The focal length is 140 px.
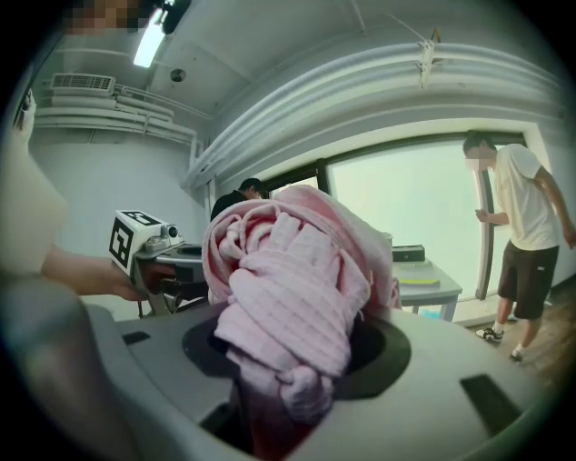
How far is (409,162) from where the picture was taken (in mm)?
970

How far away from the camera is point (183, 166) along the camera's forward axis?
186.4 cm

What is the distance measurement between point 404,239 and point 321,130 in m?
1.308

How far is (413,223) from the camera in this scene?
1.016 metres

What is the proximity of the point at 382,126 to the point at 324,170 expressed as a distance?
0.686m

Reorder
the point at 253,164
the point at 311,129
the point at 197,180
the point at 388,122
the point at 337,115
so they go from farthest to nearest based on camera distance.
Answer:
1. the point at 197,180
2. the point at 253,164
3. the point at 311,129
4. the point at 337,115
5. the point at 388,122

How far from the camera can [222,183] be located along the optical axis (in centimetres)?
203.1

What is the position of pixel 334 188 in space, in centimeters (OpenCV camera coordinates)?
(50.9, -45.7, 141.7)

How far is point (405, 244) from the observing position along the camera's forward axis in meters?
1.074

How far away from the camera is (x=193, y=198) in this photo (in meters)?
2.011

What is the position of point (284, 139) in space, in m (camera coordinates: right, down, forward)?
(-0.038, -0.978, 1.320)

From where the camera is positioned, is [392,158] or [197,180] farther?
[197,180]

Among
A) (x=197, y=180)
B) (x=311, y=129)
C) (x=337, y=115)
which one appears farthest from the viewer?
(x=197, y=180)

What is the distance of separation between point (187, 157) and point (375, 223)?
2.925 meters

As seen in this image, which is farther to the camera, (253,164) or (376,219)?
(253,164)

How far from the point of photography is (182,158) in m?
1.824

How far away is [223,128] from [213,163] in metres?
0.670

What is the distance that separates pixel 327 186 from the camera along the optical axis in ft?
4.472

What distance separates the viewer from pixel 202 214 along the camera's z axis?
6.975 ft

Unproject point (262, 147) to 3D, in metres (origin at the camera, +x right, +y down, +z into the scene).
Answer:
(-0.298, -0.942, 1.416)

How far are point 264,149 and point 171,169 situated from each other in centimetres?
160.2

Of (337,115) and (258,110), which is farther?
(337,115)

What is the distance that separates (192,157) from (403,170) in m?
2.584
